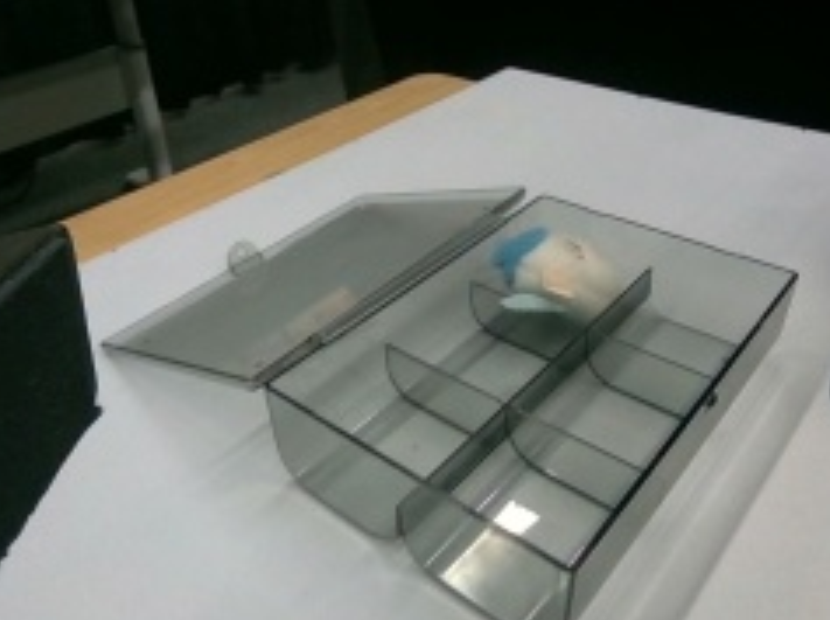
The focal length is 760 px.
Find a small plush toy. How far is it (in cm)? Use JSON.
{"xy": [562, 278], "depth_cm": 31.8}
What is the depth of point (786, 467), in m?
0.283
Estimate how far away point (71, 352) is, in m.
0.080
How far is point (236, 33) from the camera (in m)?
2.422
